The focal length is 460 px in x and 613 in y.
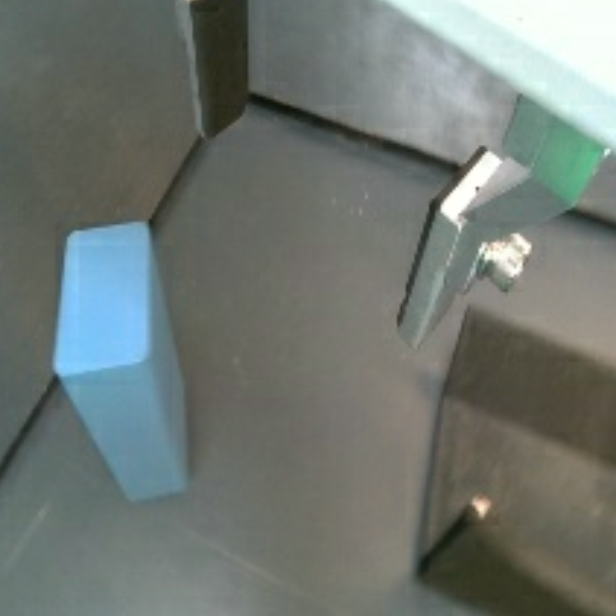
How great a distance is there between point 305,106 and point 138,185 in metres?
0.14

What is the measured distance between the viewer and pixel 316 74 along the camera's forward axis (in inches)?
14.16

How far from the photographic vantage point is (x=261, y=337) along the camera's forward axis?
0.28m

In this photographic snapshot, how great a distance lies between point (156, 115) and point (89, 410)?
0.20 metres

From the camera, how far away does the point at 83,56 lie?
27.8 cm

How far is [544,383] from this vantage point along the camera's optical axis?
0.828ft

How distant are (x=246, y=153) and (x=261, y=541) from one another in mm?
218

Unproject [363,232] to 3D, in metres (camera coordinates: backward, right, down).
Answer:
(-0.324, 0.039, -0.040)

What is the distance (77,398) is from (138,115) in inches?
7.63

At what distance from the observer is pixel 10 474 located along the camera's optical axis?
23.1cm

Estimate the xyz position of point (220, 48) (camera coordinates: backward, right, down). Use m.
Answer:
(-0.140, -0.027, -0.061)

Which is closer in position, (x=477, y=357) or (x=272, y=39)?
(x=477, y=357)

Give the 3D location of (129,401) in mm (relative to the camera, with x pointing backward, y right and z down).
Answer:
(-168, -67, 26)

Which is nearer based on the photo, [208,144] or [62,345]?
[62,345]

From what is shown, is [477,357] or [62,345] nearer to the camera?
[62,345]

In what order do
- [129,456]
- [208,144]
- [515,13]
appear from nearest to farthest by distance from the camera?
[515,13] < [129,456] < [208,144]

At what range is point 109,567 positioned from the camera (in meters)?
0.22

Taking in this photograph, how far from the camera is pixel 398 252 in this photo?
1.044 feet

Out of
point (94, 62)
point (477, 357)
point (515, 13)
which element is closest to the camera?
point (515, 13)

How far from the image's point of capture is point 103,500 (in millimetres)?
229

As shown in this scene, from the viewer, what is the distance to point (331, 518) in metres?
0.24

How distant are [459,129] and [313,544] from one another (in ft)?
0.81

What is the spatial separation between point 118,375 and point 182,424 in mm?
83
